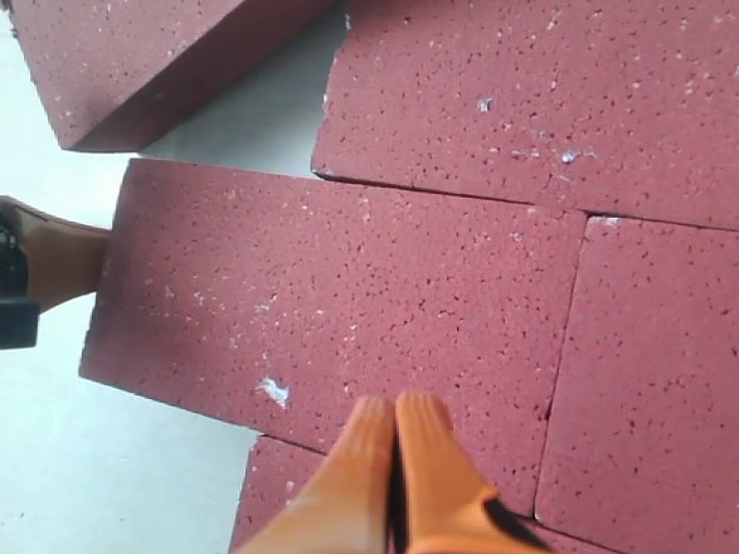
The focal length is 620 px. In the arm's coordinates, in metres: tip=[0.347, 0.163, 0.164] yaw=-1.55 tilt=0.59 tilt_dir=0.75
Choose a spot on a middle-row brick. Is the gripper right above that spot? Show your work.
Middle-row brick: at (327, 288)
Going straight down, the gripper lands at: (532, 384)
Offset right in the picture ≈ -0.091 m
Offset up in the picture ≈ 0.037 m
Picture right, in the arm's axes = (cos(yaw), sin(yaw)) = (cos(-1.55), sin(-1.55)) = (0.021, -1.000)
Picture up, in the arm's axes = (-sin(yaw), cos(yaw)) = (1.000, 0.021)
Move = offset right × picture right + offset up × picture up = -0.091 × (0.021, -1.000) + 0.037 × (1.000, 0.021) = (0.035, 0.092) m
New position = tip + move = (0.347, 0.163) + (0.035, 0.092) = (0.382, 0.255) m
Distance to move = √(0.035² + 0.092²) = 0.098 m
Lined up (within 0.02 m)? 0.098 ≥ 0.02, so no
